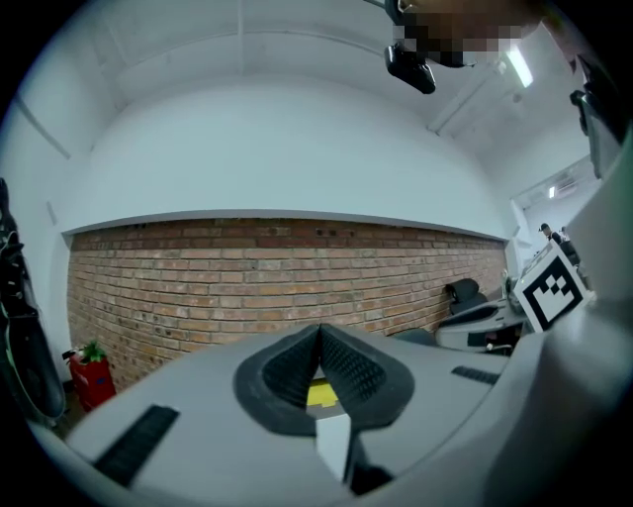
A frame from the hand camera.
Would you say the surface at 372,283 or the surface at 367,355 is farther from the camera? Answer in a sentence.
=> The surface at 372,283 lies farther out.
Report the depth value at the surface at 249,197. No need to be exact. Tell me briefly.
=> Around 595 millimetres.
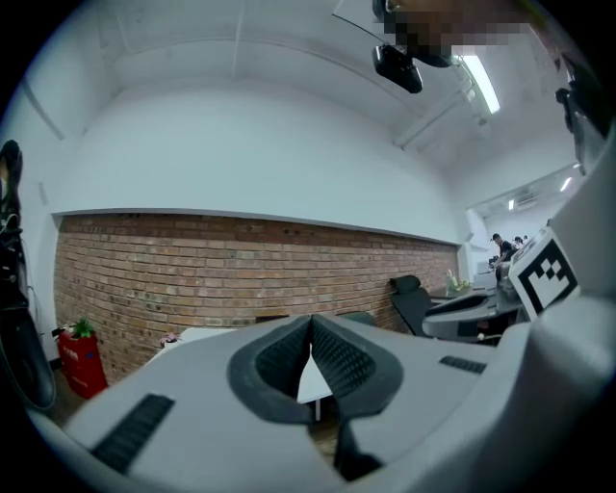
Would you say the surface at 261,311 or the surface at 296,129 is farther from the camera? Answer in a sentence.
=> The surface at 296,129 lies farther out.
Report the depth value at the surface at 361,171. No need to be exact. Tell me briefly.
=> Around 1172 millimetres.
